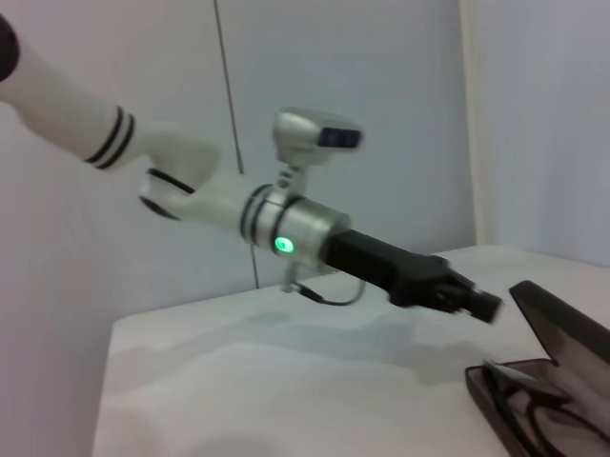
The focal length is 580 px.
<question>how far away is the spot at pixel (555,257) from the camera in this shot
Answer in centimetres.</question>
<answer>That's 80 cm.</answer>
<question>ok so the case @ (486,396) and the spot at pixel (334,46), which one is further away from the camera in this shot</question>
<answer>My answer is the spot at pixel (334,46).</answer>
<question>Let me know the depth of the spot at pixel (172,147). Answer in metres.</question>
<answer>0.52 m, roughly.</answer>
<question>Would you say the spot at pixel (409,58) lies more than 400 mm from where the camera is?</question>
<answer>Yep</answer>
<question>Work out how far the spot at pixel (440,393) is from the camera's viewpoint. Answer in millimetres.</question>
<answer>465 mm from the camera.</answer>
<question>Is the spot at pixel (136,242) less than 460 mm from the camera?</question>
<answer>Nope</answer>
